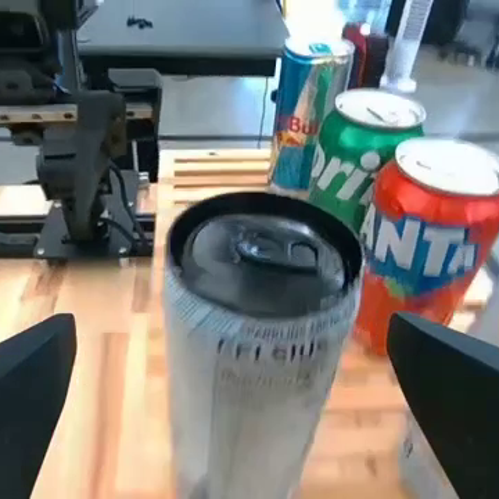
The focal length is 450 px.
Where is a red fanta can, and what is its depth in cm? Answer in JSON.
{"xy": [440, 207], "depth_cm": 20.9}
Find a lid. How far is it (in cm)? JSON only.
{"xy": [455, 167], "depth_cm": 22.1}
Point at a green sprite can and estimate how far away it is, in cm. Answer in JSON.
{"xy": [374, 118], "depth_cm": 26.6}
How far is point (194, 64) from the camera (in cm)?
84.8
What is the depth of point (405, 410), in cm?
25.5
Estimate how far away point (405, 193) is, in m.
0.220
